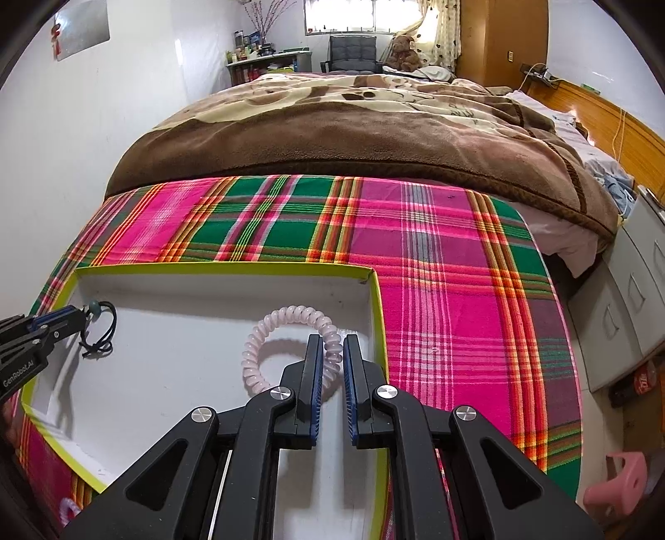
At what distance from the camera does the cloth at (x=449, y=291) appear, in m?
0.161m, roughly.
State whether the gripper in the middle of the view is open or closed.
The gripper is slightly open, with a narrow gap between its two fingers.
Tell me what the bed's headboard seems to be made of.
The headboard seems to be made of wood.
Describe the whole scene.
A robot gripper reaches over a white tray with a green rim, which holds a pale coiled hair tie and a black one and sits on a colorful plaid cloth. Behind it is a bed with a brown patterned blanket, with white drawers to the right. A black chair, a brown stuffed animal and a bright window are at the far end of the room.
